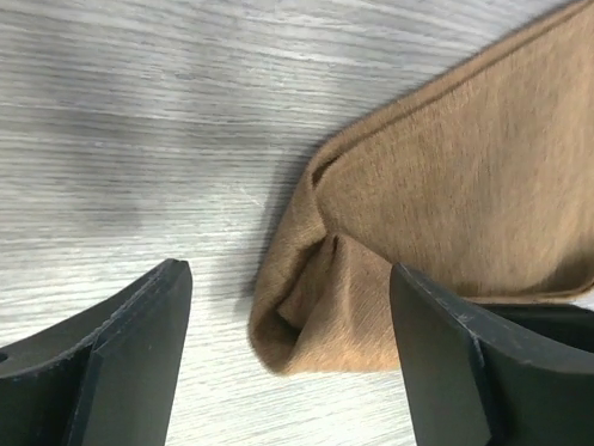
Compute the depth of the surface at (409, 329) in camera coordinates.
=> 5.0 in
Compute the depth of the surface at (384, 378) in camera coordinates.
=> 11.0 in
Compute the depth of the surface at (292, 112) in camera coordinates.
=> 6.9 in
